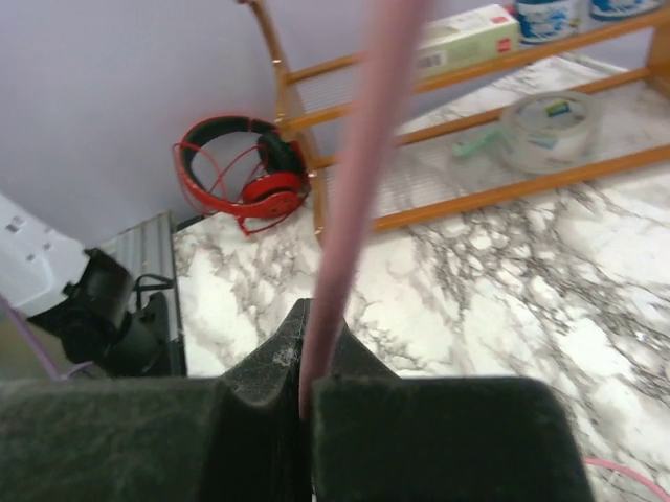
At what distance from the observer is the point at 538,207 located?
1.559 feet

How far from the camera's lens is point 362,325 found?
0.43 meters

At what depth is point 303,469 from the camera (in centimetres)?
7.3

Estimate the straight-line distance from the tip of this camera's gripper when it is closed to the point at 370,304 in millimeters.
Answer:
304

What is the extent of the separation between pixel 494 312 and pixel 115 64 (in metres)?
0.56

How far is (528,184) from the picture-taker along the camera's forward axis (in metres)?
0.47

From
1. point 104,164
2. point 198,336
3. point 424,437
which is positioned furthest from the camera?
point 104,164

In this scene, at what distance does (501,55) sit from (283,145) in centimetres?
30.2

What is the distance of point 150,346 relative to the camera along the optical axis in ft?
1.51

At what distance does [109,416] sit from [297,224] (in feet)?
1.80

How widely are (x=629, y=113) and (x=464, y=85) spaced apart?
9.81 inches

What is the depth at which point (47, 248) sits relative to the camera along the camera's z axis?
0.35 m

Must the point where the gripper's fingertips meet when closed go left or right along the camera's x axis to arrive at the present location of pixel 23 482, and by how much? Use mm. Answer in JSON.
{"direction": "left", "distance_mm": 17}

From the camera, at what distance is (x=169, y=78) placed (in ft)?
1.87

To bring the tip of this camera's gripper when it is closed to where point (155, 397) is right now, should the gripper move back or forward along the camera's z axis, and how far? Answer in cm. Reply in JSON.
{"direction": "back", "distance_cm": 11.6}

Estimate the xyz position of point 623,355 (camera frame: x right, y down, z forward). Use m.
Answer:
(0.238, 0.084, 0.339)

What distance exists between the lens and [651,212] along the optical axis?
426 millimetres

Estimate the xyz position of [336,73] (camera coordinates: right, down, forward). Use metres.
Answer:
(-0.002, -0.229, 0.518)

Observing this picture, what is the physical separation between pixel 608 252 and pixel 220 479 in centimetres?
46.6

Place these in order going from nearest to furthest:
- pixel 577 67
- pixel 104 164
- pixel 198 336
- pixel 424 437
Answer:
1. pixel 424 437
2. pixel 198 336
3. pixel 104 164
4. pixel 577 67

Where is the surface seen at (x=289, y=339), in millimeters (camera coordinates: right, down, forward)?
(-12, 21, 102)

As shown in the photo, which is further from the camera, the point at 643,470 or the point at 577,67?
the point at 577,67

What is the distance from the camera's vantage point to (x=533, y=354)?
1.183 feet

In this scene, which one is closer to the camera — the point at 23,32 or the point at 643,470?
the point at 643,470

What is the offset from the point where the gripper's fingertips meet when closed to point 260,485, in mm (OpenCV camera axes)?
(-5, 12, -93)

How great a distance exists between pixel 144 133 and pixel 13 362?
0.36m
